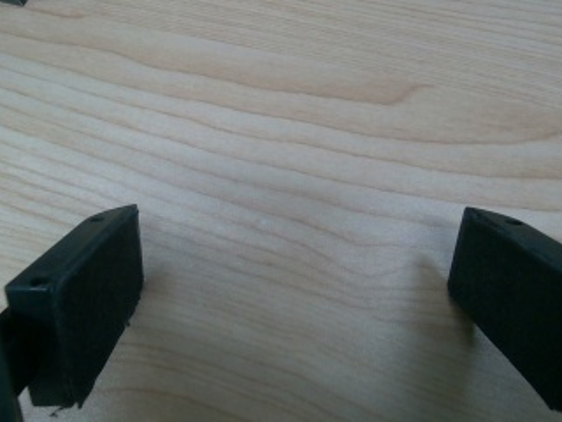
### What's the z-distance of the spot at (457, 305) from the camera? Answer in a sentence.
The range from the camera to the spot at (457, 305) is 10.2 cm.

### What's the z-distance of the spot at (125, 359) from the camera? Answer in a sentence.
The range from the camera to the spot at (125, 359) is 9.1 cm.

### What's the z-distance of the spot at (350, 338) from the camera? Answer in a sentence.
The range from the camera to the spot at (350, 338) is 9.6 cm.

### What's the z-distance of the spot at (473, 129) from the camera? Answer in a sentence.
The range from the camera to the spot at (473, 129) is 12.9 cm.

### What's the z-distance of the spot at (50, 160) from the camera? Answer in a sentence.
The range from the camera to the spot at (50, 160) is 11.6 cm.

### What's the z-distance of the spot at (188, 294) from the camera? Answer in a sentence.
The range from the camera to the spot at (188, 294) is 9.9 cm.

